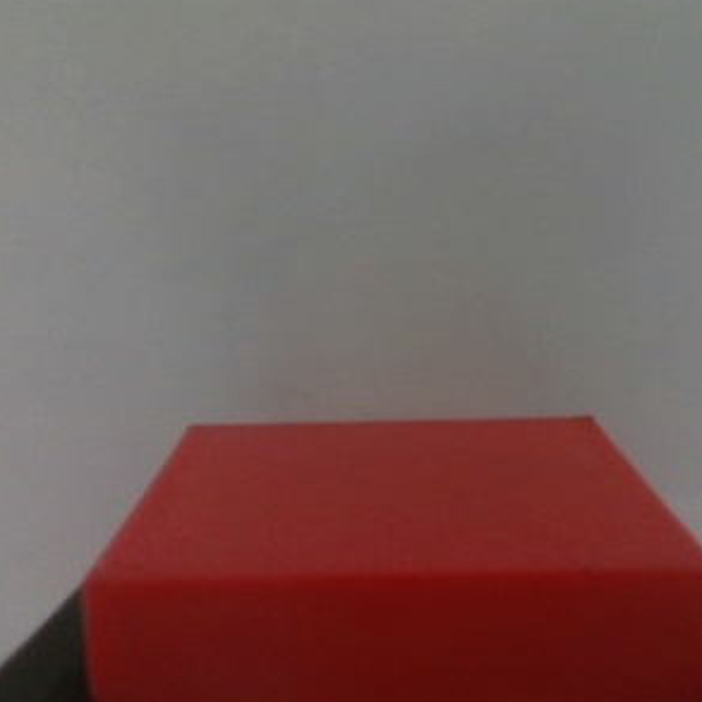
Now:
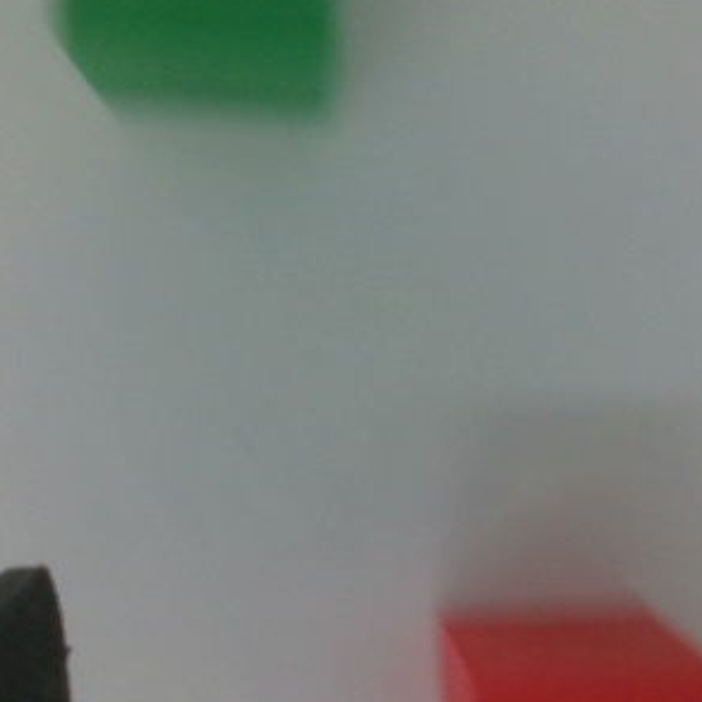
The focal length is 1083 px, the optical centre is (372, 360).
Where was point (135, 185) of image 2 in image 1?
out of view
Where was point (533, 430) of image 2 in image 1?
[401, 212]
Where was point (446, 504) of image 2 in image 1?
[265, 335]
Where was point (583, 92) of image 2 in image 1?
out of view
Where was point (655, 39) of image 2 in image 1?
out of view
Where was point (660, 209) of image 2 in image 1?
out of view
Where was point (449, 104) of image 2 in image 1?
out of view
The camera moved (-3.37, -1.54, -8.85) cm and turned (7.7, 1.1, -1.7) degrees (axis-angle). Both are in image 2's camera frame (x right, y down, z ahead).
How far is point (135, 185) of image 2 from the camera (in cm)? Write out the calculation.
Match in image 1: out of view, so can't triangulate
Estimated depth ≈ 22.9 cm
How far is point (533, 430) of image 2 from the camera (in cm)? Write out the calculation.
Match in image 1: (401, 212)
Lens distortion: small
Corrected for the turn = (401, 212) rotated by (-7.7, -1.1, 1.7) degrees = (382, 359)
Disparity in x = 382 − 533 = -151 px
Pixels from centre = 382 − 372 = 10 px
Depth = (focal length × move right − pixels from centre × move ahead) ÷ disparity = (1083 × (-3.37) − 10 × (-8.85)) ÷ (-151) = (-3649.71 − (-88.5)) ÷ (-151) = -3561.21 ÷ (-151) = 23.6 cm
